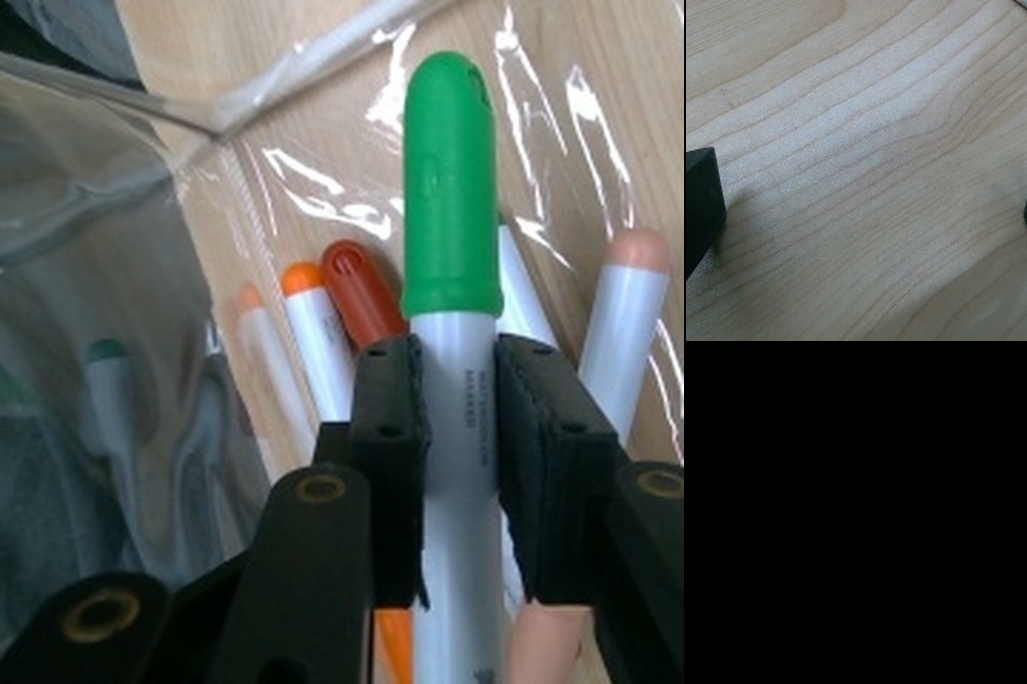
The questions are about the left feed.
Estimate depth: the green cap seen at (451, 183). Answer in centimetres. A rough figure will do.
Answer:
Approx. 11 centimetres
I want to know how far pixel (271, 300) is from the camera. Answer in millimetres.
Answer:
Approx. 206 millimetres
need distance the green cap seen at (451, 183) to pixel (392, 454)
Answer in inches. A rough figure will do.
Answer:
Approx. 2 inches
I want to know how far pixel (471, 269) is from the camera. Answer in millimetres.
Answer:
Approx. 107 millimetres
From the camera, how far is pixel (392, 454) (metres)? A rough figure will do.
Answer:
Approx. 0.08 metres
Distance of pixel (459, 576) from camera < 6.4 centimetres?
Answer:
No
